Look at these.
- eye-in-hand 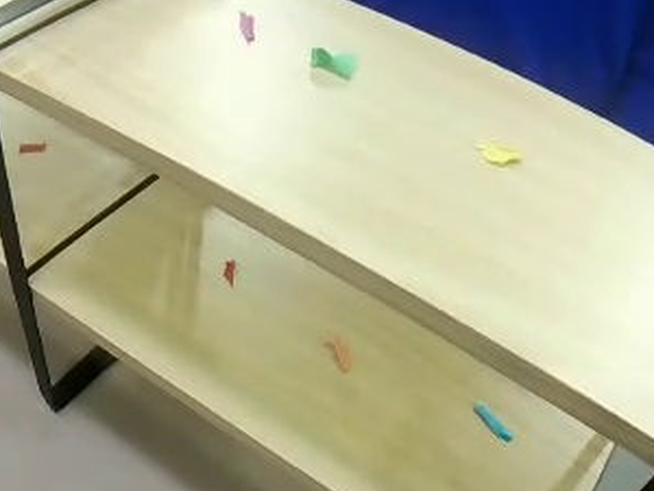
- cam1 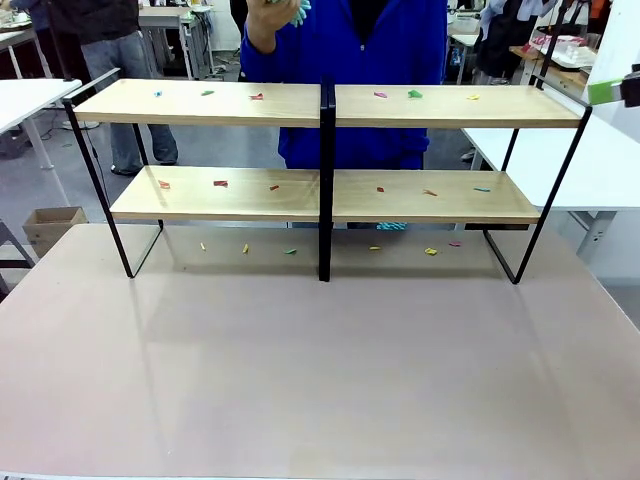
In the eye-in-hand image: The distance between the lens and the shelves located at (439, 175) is 15.0 in.
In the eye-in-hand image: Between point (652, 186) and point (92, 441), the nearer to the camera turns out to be point (652, 186).
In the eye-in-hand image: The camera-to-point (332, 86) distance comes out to 16.7 in.
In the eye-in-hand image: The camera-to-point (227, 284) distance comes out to 21.8 in.
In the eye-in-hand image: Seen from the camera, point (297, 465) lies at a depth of 18.0 in.
